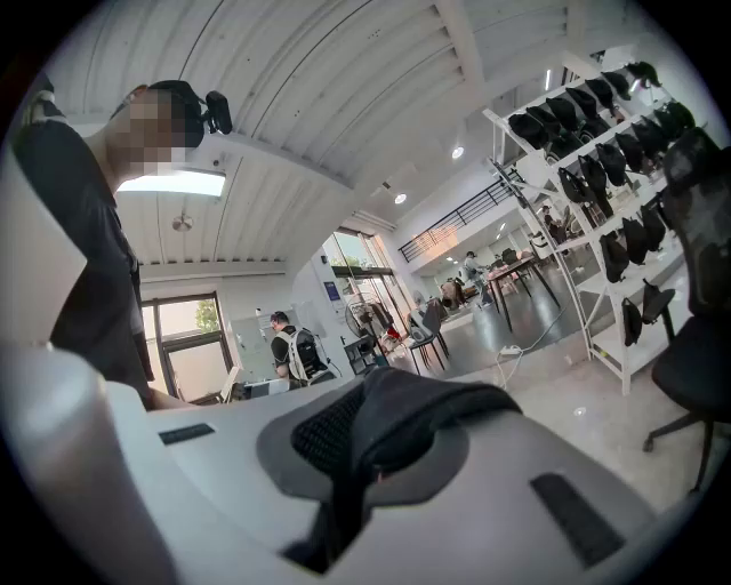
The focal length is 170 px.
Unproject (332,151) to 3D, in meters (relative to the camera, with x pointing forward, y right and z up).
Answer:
(1.541, -0.377, 1.501)

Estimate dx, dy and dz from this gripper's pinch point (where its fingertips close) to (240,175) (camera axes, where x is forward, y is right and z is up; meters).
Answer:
(1.192, -1.266, 1.208)

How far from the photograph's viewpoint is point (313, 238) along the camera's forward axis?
2.584m

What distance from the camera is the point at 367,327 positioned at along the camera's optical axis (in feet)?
12.094

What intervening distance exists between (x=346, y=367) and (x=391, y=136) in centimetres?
352.3

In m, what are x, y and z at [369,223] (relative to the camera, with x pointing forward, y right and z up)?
(6.498, 0.058, 2.650)

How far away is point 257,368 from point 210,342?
3.648ft

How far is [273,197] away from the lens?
69.26 inches

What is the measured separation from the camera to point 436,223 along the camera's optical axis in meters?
6.435

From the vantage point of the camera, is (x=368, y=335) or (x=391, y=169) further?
(x=368, y=335)

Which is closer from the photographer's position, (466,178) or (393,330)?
(393,330)

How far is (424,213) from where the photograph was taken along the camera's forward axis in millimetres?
6617

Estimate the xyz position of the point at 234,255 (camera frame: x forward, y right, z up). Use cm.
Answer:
(225.2, -205.4, 55.0)

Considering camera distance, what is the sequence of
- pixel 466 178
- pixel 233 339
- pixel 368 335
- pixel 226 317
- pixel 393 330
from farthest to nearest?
pixel 466 178 > pixel 393 330 > pixel 368 335 > pixel 226 317 > pixel 233 339

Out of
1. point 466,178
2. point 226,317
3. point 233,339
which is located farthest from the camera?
point 466,178

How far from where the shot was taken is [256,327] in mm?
1957

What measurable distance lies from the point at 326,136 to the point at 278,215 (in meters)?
1.175

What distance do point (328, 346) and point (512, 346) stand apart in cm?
270.3

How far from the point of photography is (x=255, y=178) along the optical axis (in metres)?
1.430

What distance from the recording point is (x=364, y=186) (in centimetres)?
197.4

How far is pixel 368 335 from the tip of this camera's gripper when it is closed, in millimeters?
3557

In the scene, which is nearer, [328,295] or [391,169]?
[391,169]

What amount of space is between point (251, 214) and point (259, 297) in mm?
1310

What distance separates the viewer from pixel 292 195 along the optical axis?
74.20 inches

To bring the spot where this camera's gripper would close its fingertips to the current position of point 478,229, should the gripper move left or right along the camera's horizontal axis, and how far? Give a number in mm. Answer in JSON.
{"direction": "right", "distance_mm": 4117}

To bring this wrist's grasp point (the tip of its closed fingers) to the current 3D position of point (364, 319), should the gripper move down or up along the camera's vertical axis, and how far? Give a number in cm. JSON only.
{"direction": "down", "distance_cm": 55.0}

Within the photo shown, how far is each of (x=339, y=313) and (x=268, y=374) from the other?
6.395 feet
